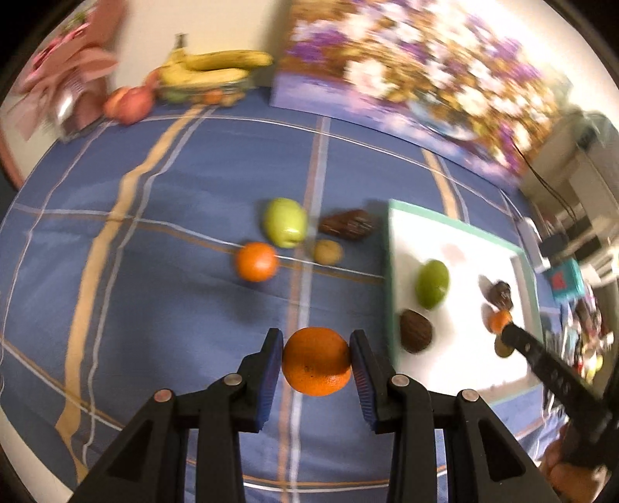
<question>I need the 3D location of the green apple in the camera's coordinate frame (x right, y up, z backward). What is it in centimetres?</question>
<answer>(-2.4, 3.9, -20.5)</answer>
